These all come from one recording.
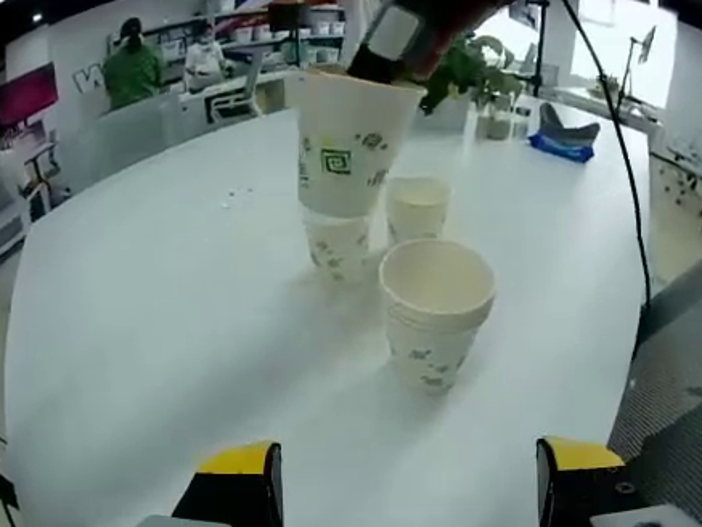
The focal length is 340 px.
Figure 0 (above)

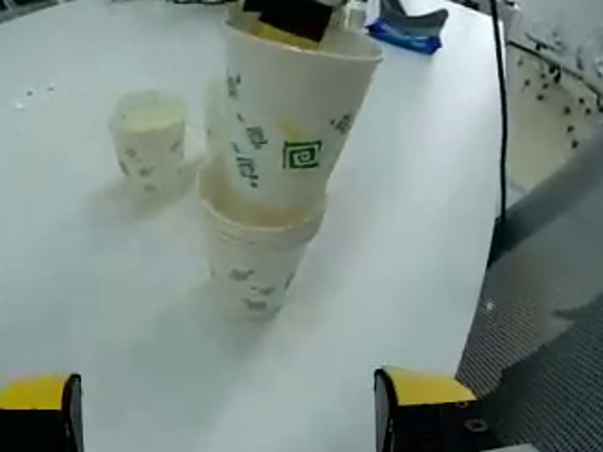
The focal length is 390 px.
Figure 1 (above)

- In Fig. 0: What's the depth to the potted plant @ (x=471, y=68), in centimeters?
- Its depth is about 70.3 cm.
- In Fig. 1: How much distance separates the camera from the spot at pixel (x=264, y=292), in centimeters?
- Depth: 24.5 cm.
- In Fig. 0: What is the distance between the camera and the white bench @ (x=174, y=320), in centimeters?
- Around 32.8 cm.
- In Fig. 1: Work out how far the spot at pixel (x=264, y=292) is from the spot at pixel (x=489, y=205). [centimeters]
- Best guess: 29.3 cm.
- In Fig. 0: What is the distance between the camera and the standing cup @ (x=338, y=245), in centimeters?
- The camera is 31.6 cm from the standing cup @ (x=338, y=245).
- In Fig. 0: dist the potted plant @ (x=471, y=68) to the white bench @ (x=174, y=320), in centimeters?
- I get 80.9 cm.
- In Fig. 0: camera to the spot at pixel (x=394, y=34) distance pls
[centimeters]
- Its depth is about 16.2 cm.
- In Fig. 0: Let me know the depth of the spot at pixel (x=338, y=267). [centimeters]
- It's about 33.2 cm away.
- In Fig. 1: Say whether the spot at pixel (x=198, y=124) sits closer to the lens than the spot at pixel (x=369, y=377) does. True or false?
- False.
